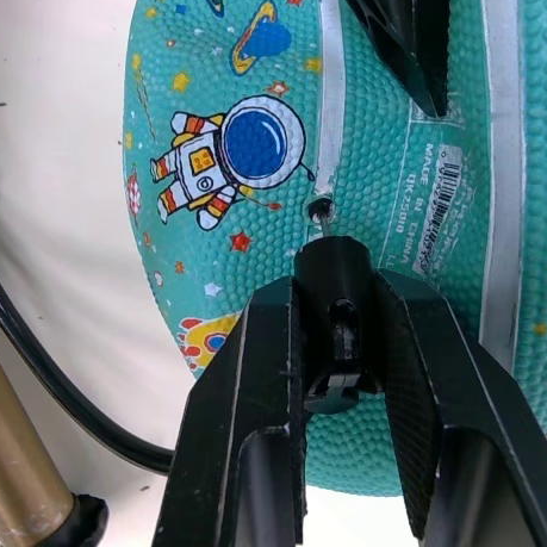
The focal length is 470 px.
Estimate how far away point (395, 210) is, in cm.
10.4
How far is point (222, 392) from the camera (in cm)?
6.6
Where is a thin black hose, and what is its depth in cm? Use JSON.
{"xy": [31, 353], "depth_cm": 18.0}
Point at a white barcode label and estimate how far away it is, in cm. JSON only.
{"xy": [447, 182], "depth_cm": 9.6}
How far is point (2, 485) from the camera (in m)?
0.166
